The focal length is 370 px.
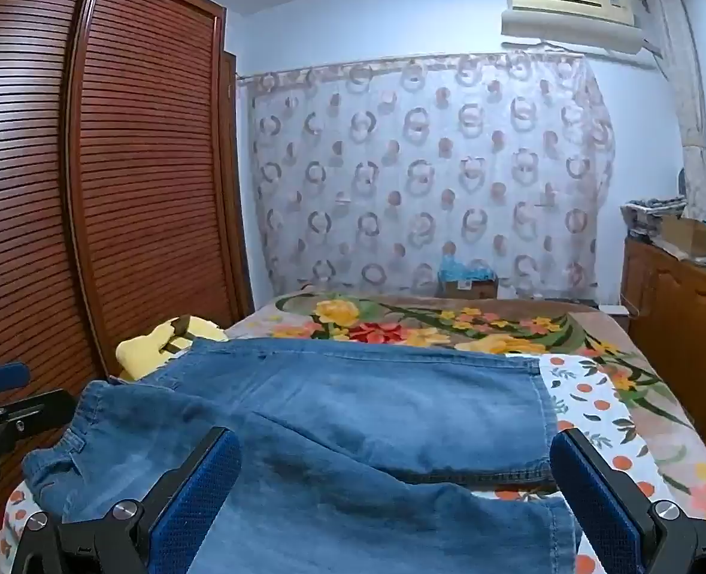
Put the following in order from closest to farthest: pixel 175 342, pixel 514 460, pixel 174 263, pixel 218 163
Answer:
pixel 514 460, pixel 175 342, pixel 174 263, pixel 218 163

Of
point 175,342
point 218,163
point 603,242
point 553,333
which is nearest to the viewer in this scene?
point 175,342

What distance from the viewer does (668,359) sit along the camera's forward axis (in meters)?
1.241

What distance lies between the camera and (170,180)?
1199 mm

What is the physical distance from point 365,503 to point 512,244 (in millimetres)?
2050

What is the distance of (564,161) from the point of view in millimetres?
1752

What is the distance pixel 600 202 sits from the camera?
1.721 metres

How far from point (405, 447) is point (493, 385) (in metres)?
0.081

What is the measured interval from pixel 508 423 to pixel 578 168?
6.700ft

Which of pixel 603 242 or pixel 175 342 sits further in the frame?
pixel 603 242

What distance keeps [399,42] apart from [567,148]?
116.9 centimetres

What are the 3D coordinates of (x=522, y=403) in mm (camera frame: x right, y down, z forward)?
(106, 72, 211)

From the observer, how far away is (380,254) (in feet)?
7.314

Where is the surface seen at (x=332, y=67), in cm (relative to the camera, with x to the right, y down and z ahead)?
(-16.5, -138.2, 207.2)

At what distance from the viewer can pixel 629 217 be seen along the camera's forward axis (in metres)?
1.694

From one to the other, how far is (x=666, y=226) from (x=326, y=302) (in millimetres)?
1672

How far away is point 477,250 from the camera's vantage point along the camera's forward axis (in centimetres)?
204.6

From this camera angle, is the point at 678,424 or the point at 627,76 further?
the point at 627,76

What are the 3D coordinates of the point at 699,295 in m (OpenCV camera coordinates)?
(1.362, -0.016, 1.016)

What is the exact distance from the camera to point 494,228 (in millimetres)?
1991

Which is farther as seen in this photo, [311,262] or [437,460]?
[311,262]

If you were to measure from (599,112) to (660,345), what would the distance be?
4.328 ft

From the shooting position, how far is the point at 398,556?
0.414 ft
